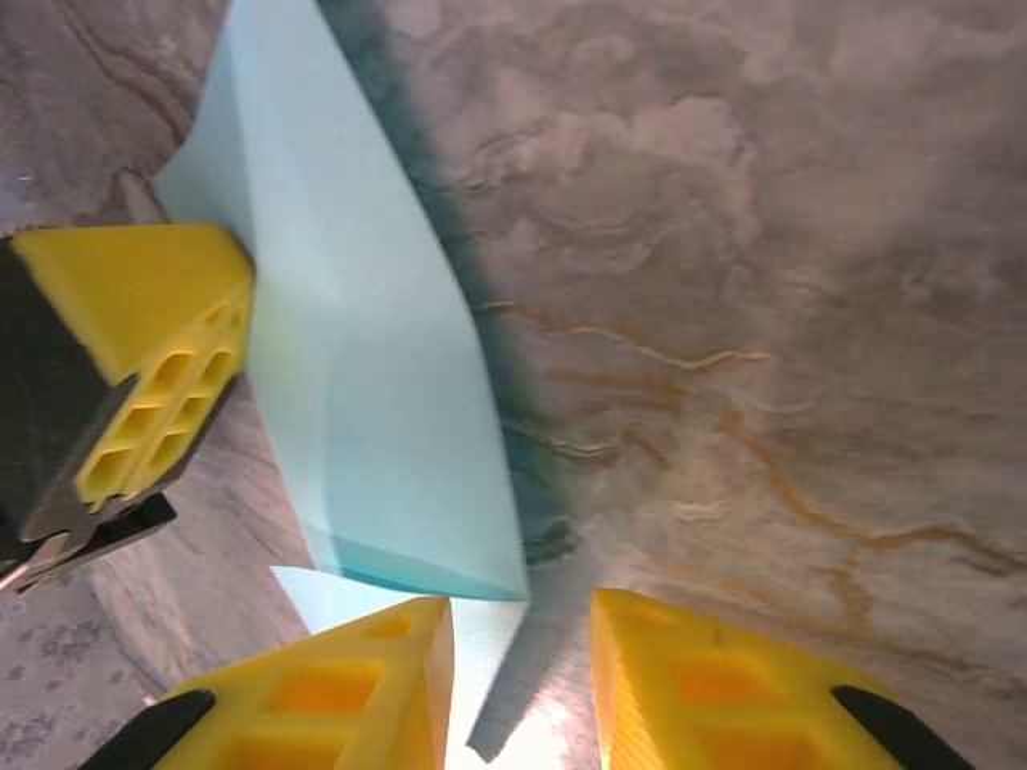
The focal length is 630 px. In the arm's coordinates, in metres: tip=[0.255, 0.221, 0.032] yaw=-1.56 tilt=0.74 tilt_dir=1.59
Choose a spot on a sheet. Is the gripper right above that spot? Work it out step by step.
Sheet: at (369, 353)
Going straight down, the gripper lands at: (593, 561)
Offset right in the image ≈ -0.052 m
Offset up in the image ≈ 0.026 m
Image right, in the arm's axes = (cos(yaw), sin(yaw)) = (cos(-1.56), sin(-1.56)) = (0.011, -1.000)
Image up, in the arm's axes = (-sin(yaw), cos(yaw)) = (1.000, 0.011)
Move = offset right × image right + offset up × image up = -0.052 × (0.011, -1.000) + 0.026 × (1.000, 0.011) = (0.025, 0.052) m
Target = tip + move = (0.255, 0.221) + (0.025, 0.052) = (0.280, 0.273) m
Distance to move = √(0.025² + 0.052²) = 0.058 m
Lined up (within 0.02 m)? 0.058 ≥ 0.02, so no
